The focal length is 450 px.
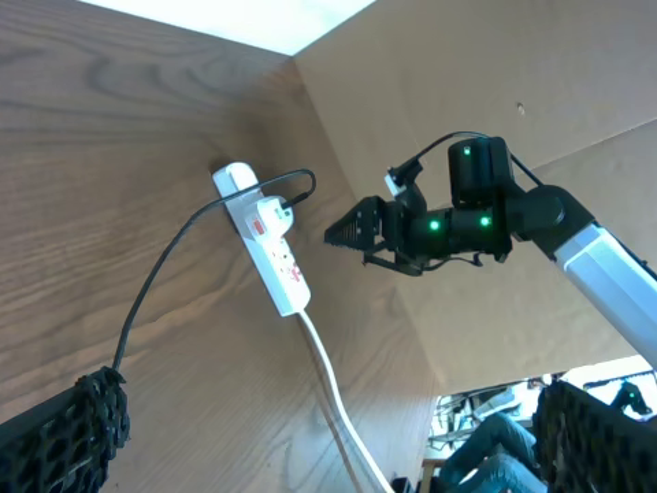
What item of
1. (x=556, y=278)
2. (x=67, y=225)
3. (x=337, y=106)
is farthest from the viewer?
(x=337, y=106)

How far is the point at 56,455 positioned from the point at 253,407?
425mm

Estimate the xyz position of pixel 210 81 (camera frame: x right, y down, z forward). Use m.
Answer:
(-0.168, -0.234, 0.630)

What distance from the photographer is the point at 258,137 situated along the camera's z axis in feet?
2.260

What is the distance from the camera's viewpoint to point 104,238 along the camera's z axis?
394 mm

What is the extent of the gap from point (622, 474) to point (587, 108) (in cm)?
84.0

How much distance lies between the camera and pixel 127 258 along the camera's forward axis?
1.340ft

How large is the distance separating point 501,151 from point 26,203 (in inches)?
18.12

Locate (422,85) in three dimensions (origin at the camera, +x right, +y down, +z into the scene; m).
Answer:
(0.179, -0.307, 0.846)

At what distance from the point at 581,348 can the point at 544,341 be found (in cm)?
6.7

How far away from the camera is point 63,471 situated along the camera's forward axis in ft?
0.270

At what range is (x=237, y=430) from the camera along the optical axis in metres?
0.448

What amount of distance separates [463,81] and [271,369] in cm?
62.2

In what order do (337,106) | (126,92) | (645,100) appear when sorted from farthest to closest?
(337,106), (645,100), (126,92)

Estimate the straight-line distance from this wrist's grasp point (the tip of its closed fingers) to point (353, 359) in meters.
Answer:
0.634

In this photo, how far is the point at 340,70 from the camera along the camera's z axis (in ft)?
2.940

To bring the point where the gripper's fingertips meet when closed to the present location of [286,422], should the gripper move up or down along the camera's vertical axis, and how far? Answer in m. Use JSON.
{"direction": "down", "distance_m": 0.171}

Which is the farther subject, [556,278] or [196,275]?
[556,278]

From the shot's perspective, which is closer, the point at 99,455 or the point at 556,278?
the point at 99,455

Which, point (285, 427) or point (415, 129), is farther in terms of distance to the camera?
point (415, 129)

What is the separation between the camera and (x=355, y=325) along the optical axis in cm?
75.1

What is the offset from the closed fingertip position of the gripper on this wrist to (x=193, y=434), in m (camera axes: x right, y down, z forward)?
(-0.122, 0.137, 0.306)

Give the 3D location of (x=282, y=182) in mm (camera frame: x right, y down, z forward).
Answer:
(-73, -101, 710)

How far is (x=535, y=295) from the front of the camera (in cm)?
86.7

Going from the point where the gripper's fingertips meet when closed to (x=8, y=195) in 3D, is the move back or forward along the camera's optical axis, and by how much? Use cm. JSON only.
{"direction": "forward", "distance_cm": 24.0}

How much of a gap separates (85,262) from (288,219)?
9.82 inches

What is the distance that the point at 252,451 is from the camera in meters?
0.456
